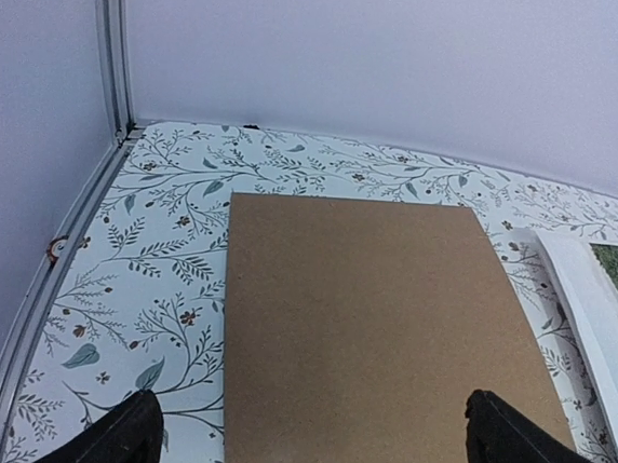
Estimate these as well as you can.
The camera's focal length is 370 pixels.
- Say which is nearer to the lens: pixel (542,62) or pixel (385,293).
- I'd say pixel (385,293).
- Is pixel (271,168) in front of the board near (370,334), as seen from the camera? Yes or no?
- No.
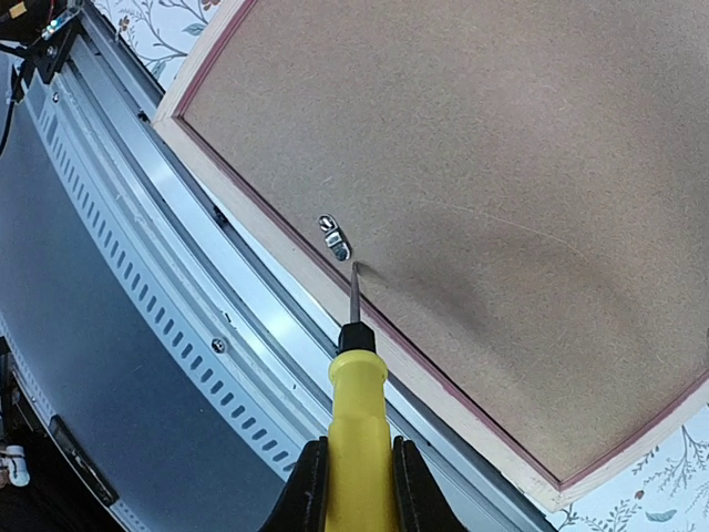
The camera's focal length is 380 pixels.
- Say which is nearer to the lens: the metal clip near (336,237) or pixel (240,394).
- I'd say the metal clip near (336,237).
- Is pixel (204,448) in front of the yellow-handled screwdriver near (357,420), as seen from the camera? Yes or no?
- No.
